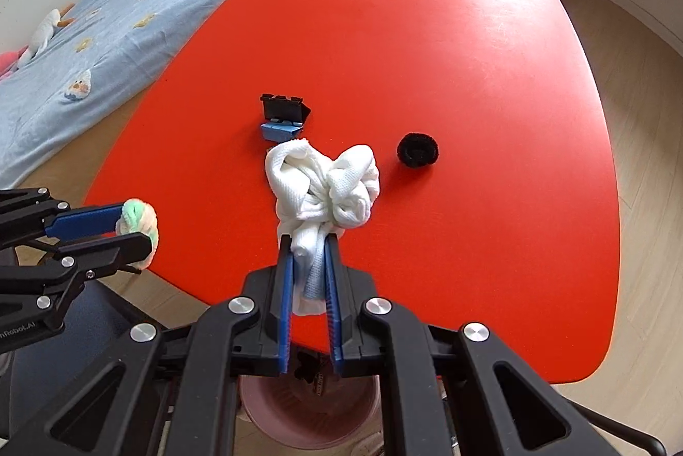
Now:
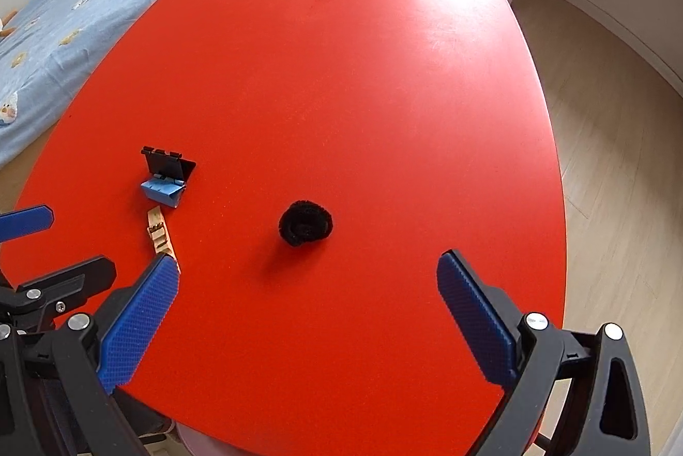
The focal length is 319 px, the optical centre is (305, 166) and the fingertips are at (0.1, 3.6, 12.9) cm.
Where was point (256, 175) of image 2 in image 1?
[367, 119]
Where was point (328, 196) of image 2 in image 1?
[430, 134]
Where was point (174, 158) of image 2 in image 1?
[295, 102]
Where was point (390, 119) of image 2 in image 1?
[471, 82]
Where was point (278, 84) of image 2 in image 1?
[373, 52]
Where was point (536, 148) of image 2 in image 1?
[590, 118]
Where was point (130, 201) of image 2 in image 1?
[244, 145]
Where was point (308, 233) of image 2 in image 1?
[421, 156]
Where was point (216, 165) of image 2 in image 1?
[326, 113]
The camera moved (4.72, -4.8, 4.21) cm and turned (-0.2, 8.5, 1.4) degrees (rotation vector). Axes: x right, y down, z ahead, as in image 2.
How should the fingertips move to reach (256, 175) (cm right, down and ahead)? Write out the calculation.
In image 1: (367, 119)
Lens distortion: small
Without the rotation = (367, 119) rotated by (0.2, -8.5, -1.4) degrees = (318, 118)
Parallax in x = 318 - 256 = 62 px
Pixels from centre = 318 - 305 = 13 px
Depth = (focal length * move right - pixels from centre * move ahead) / parallax = (319 * 4.72 - 13 * 4.21) / 62 = (1505.68 - 54.73) / 62 = 1450.95 / 62 = 23.4 cm
Right of the camera = (x - centre x) * depth / focal length = (256 - 305) * 23.4 / 319 = -3.6 cm
Down from the camera = (y - centre y) * depth / focal length = (175 - 166) * 23.4 / 319 = 0.7 cm
From the fingertips = (right, down, depth) - fingertips = (-3.6, 0.7, 23.4) - (0.1, 3.6, 12.9) = (-3.7, -2.9, 10.5) cm
Between the fingers? no
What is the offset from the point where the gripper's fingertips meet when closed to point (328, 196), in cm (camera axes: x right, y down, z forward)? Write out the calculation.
In image 1: (430, 134)
Lens distortion: small
Without the rotation = (430, 134) rotated by (0.2, -8.5, -1.4) degrees = (377, 132)
Parallax in y = 132 - 196 = -64 px
Pixels from centre = 132 - 166 = -34 px
Depth = (focal length * move down - pixels from centre * move ahead) / parallax = (319 * (-4.8) - (-34) * 4.21) / (-64) = (-1531.2 - (-143.14)) / (-64) = -1388.06 / (-64) = 21.7 cm
Right of the camera = (x - centre x) * depth / focal length = (328 - 305) * 21.7 / 319 = 1.6 cm
Down from the camera = (y - centre y) * depth / focal length = (196 - 166) * 21.7 / 319 = 2.0 cm
From the fingertips = (right, down, depth) - fingertips = (1.6, 2.0, 21.7) - (0.1, 3.6, 12.9) = (1.5, -1.6, 8.8) cm
Between the fingers? no
